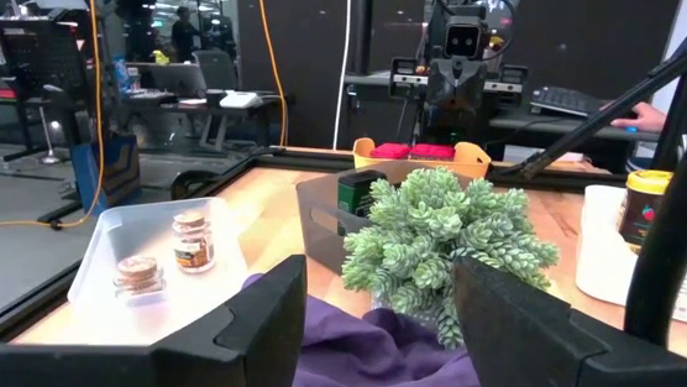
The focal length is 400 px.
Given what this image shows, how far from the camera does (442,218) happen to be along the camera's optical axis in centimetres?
27.1

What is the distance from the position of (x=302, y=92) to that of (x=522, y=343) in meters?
3.044

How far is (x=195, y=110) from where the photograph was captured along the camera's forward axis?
209.9 cm

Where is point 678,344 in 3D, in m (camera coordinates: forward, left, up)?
(0.350, -0.293, -0.132)

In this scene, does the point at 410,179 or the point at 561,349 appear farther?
the point at 410,179

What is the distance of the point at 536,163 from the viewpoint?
0.715 meters

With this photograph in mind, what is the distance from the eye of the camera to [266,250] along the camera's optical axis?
48.6 centimetres

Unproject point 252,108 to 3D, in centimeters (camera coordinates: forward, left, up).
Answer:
(213.3, 48.6, 45.3)

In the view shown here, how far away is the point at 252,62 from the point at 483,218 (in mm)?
3153

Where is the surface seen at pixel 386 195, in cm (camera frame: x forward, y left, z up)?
(32.7, -3.4, -0.2)

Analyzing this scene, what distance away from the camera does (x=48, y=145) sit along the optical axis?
3454 mm

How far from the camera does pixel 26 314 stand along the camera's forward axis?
0.334 meters

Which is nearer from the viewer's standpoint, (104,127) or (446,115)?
(446,115)

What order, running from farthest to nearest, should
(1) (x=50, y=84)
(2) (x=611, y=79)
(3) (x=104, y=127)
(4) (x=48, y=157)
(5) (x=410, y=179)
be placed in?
(4) (x=48, y=157) > (2) (x=611, y=79) > (3) (x=104, y=127) > (1) (x=50, y=84) > (5) (x=410, y=179)

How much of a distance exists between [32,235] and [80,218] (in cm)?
30.4

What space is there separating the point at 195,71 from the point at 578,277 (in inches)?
90.93

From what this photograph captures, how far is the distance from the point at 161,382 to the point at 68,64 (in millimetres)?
2502

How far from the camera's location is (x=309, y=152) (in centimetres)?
87.5

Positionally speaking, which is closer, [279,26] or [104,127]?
[104,127]

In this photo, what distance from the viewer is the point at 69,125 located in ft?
7.941

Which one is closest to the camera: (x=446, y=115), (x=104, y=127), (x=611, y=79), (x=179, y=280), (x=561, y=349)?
(x=561, y=349)

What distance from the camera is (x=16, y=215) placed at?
2606 millimetres

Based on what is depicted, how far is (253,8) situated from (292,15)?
35.0 cm
